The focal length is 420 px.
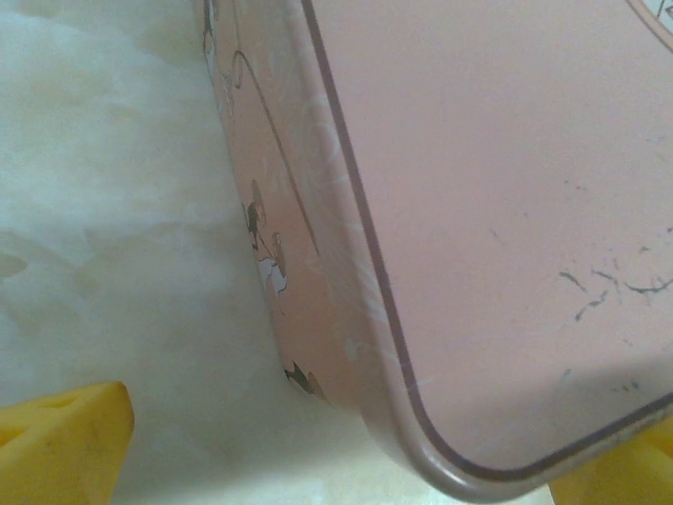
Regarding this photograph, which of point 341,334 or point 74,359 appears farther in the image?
point 74,359

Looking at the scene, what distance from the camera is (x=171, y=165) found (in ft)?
0.429

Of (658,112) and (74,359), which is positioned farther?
(74,359)

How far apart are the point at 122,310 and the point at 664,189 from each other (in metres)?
0.130

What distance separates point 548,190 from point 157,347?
0.108 metres

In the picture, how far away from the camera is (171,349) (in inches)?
4.77

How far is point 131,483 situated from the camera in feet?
0.367

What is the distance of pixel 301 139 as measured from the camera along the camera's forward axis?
6.0cm

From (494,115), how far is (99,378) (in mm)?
117

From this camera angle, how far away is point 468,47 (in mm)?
63

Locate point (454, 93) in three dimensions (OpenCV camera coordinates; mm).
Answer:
(18, -24, 61)

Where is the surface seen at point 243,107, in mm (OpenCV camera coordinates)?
(-20, -34, 96)

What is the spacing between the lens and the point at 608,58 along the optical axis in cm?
7.4

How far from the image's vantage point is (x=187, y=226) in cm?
12.9

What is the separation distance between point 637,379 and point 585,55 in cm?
5.5

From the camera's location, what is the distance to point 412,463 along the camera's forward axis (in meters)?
0.051
